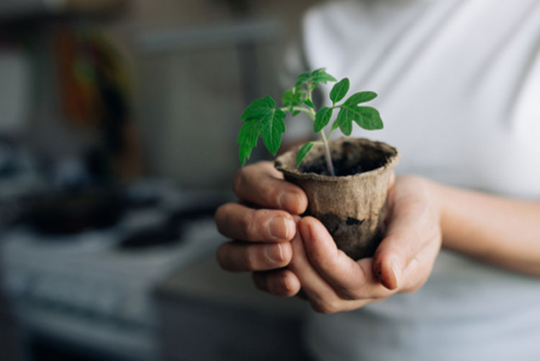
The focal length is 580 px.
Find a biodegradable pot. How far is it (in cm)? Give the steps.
Position in the image: (346, 189)
Edges: (322, 145), (374, 253)
Apparent size = √((374 - 322)² + (253 - 145)²) = 120 px
Actual size ≈ 6.2 cm
Depth = focal length × actual size / apparent size = 580 × 6.2 / 120 = 30.0 cm
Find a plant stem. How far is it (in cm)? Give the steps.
Position in the image: (322, 135)
Edges: (307, 83), (334, 176)
Apparent size = √((334 - 307)² + (176 - 83)²) = 97 px
Actual size ≈ 5.1 cm
Depth = focal length × actual size / apparent size = 580 × 5.1 / 97 = 30.5 cm
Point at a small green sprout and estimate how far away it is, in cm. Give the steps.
Position in the image: (303, 102)
Edges: (240, 130), (375, 96)
Apparent size = √((375 - 240)² + (130 - 96)²) = 139 px
Actual size ≈ 6.8 cm
Depth = focal length × actual size / apparent size = 580 × 6.8 / 139 = 28.4 cm
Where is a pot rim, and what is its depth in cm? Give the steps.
Position in the image: (322, 177)
Edges: (276, 168), (399, 158)
Apparent size = √((399 - 276)² + (168 - 158)²) = 123 px
Actual size ≈ 6.2 cm
Depth = focal length × actual size / apparent size = 580 × 6.2 / 123 = 29.2 cm
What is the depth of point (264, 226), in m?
0.293
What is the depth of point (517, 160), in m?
0.381
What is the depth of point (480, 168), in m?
0.395
